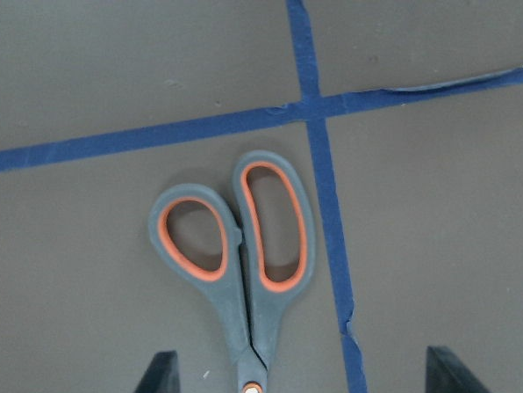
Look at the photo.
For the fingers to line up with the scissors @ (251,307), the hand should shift 2.2cm to the left.
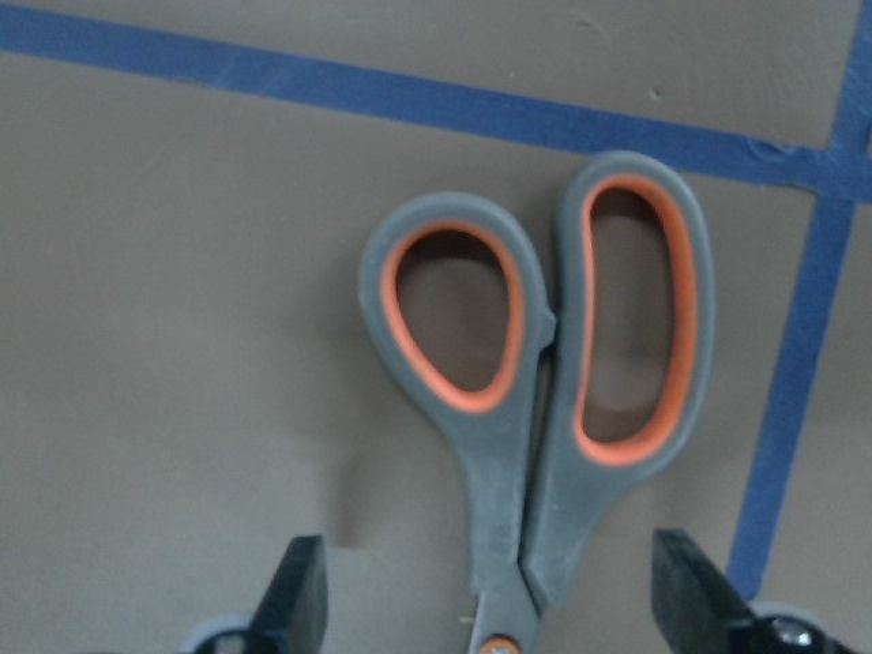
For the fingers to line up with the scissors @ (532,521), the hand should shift 1.0cm to the right.
